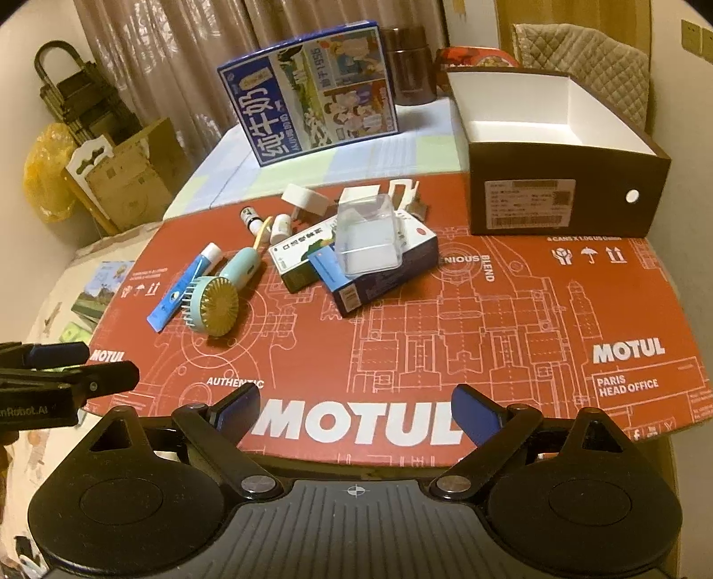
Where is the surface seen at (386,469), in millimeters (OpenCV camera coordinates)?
(24, 123, 234)

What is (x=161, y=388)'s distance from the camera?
0.323 metres

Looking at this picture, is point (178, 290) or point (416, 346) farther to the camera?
point (178, 290)

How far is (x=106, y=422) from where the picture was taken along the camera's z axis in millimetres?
69

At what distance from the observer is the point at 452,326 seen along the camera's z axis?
296mm

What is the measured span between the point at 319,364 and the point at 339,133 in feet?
1.472

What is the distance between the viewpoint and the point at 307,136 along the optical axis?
0.553 meters

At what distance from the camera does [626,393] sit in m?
0.208

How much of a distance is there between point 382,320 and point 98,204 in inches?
60.46

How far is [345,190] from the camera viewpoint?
1.418 ft

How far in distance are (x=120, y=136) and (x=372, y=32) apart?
185.3cm

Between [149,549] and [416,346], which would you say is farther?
[416,346]

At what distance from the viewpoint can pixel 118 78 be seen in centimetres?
126.2

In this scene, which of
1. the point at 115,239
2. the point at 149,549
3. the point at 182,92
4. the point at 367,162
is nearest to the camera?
the point at 149,549

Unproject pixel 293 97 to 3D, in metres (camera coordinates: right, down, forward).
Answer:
(-0.106, -0.364, 0.488)

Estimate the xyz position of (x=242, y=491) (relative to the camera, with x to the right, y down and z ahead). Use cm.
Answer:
(-2.2, 3.5, 5.5)

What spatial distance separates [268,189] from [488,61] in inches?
21.66

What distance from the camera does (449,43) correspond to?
3.738 ft

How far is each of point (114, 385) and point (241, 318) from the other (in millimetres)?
207

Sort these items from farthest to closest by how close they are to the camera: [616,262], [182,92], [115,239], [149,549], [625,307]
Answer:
[182,92]
[115,239]
[616,262]
[625,307]
[149,549]

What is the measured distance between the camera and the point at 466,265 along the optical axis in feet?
1.103

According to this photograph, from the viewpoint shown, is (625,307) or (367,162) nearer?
(625,307)

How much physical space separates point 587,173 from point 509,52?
61.4 cm
